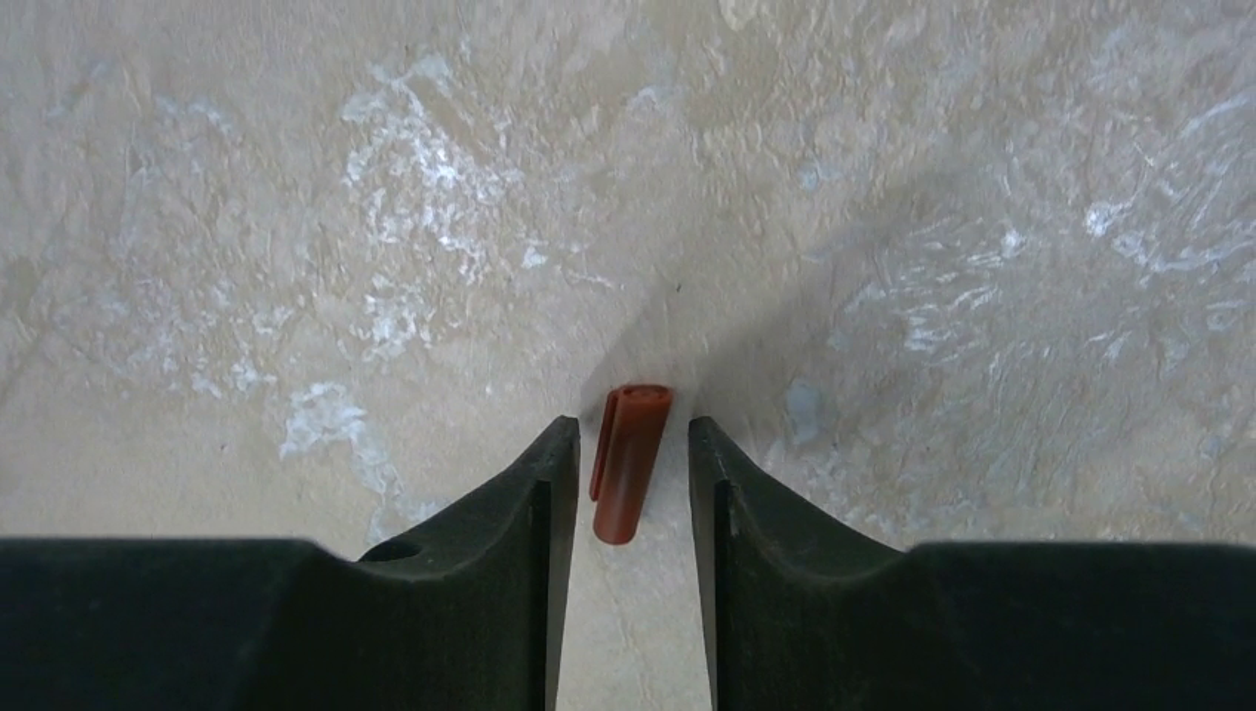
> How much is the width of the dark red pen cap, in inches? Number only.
0.6
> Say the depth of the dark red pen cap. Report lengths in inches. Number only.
5.7
